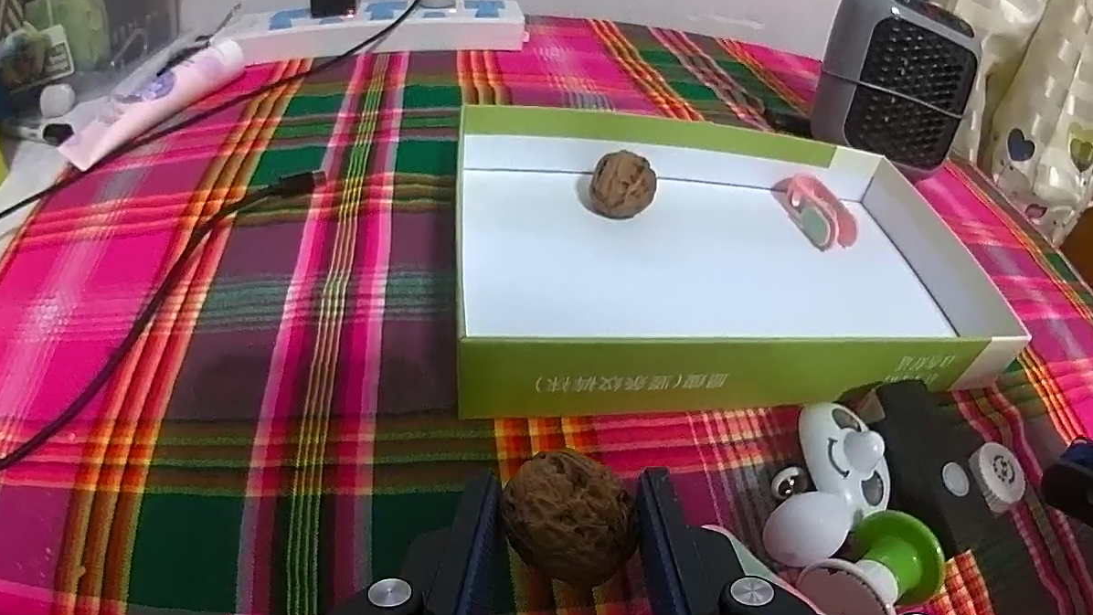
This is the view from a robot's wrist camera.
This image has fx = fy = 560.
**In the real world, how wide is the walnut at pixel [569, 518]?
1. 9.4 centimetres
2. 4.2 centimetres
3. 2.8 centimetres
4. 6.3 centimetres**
3. 2.8 centimetres

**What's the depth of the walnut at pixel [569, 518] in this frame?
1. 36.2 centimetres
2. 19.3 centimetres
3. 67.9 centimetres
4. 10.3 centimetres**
4. 10.3 centimetres

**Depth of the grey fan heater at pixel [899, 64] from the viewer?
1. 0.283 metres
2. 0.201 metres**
1. 0.283 metres

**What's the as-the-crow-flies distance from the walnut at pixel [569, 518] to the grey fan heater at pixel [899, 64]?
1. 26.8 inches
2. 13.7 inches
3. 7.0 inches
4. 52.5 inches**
2. 13.7 inches

